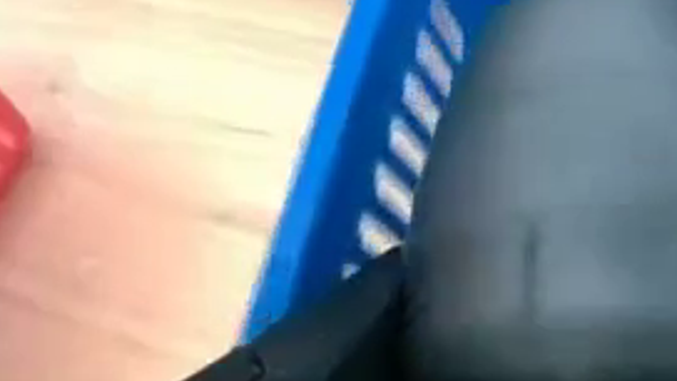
**Question:** The spot at (596,200) closer than 1 inch to the lens? Yes or no?
**Answer:** No

**Question:** Find the distance between the spot at (630,242) and the camera. Report lengths in inches.
**Answer:** 2.6

**Question:** What distance is the spot at (620,16) from the camera at, in inches?
**Answer:** 3.2

**Question:** Estimate the distance from the camera to the spot at (548,227). Report lengths in inches.
**Answer:** 2.7

